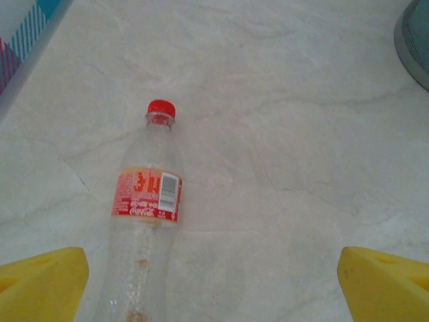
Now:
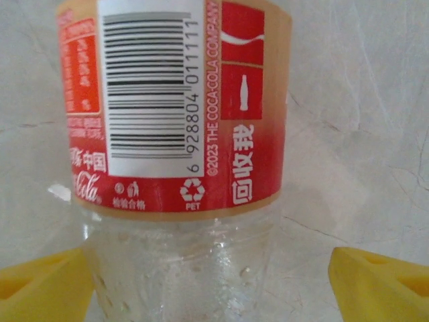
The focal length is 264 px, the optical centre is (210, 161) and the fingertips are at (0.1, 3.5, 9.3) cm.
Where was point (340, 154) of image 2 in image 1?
[231, 193]
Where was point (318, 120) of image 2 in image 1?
[214, 186]
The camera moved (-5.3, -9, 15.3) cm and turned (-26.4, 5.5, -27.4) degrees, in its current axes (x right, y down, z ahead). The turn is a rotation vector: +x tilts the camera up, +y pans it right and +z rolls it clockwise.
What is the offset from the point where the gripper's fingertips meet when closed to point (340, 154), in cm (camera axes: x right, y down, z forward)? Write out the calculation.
Same point in image 1: (231, 193)
Lens distortion: small
With the camera's turn undone = (231, 193) rotated by (26.4, -5.5, 27.4) degrees = (219, 73)
Disparity in x = 219 - 340 = -121 px
Pixels from centre = 219 - 210 = 9 px
Depth = (focal length × move right - pixels from centre × move ahead) / disparity = (264 × (-5.3) - 9 × 15.3) / (-121) = (-1399.2 - 137.7) / (-121) = -1536.9 / (-121) = 12.7 cm
Right of the camera = (x - centre x) × depth / focal length = (340 - 210) × 12.7 / 264 = 6.3 cm
Down from the camera = (y - centre y) × depth / focal length = (154 - 161) × 12.7 / 264 = -0.3 cm
Offset = (right, down, depth) - fingertips = (6.3, -0.3, 12.7) - (0.1, 3.5, 9.3) = (6.2, -3.8, 3.4) cm
Between the fingers? no
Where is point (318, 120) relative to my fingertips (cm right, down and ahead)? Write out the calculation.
Same point in image 1: (214, 186)
Lens distortion: small
With the camera's turn undone = (214, 186) rotated by (26.4, -5.5, 27.4) degrees = (206, 57)
Disparity in x = 206 - 318 = -112 px
Pixels from centre = 206 - 210 = -4 px
Depth = (focal length × move right - pixels from centre × move ahead) / disparity = (264 × (-5.3) - (-4) × 15.3) / (-112) = (-1399.2 - (-61.2)) / (-112) = -1338 / (-112) = 11.9 cm
Right of the camera = (x - centre x) × depth / focal length = (318 - 210) × 11.9 / 264 = 4.9 cm
Down from the camera = (y - centre y) × depth / focal length = (120 - 161) × 11.9 / 264 = -1.8 cm
Offset = (right, down, depth) - fingertips = (4.9, -1.8, 11.9) - (0.1, 3.5, 9.3) = (4.8, -5.3, 2.6) cm
Between the fingers? no
